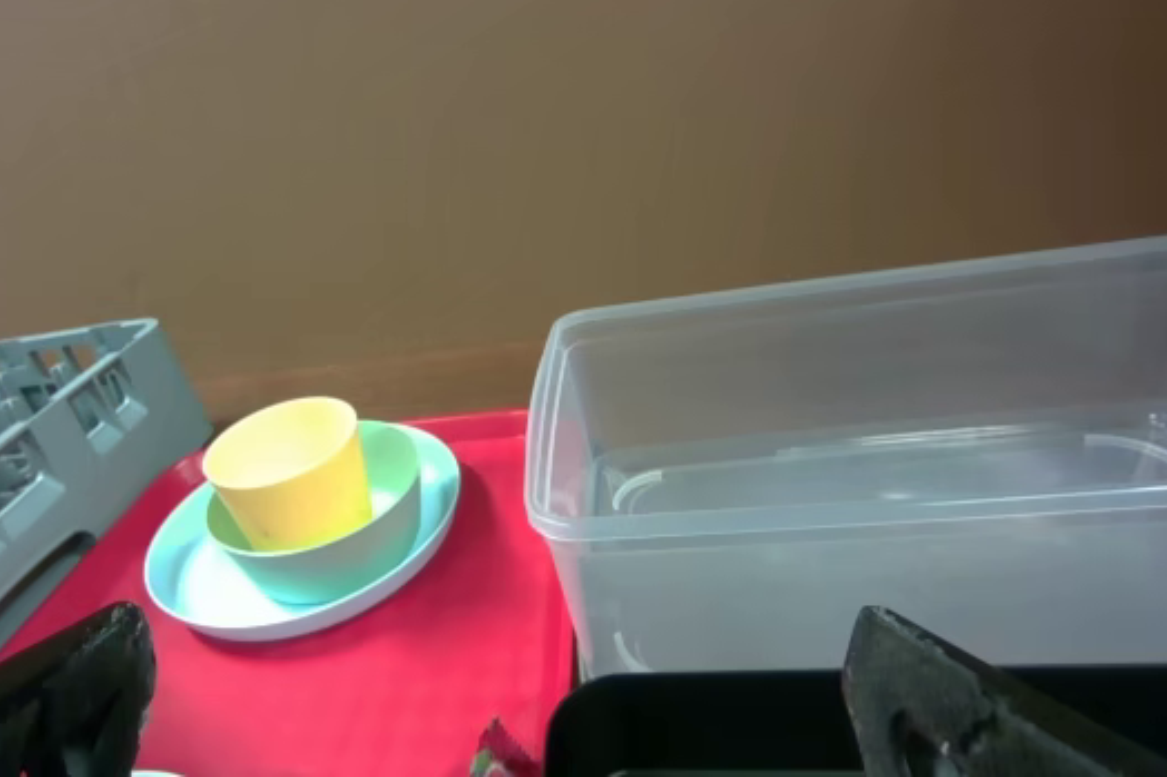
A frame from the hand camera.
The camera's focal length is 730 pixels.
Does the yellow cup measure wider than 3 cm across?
yes
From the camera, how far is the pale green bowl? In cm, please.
34.5 cm
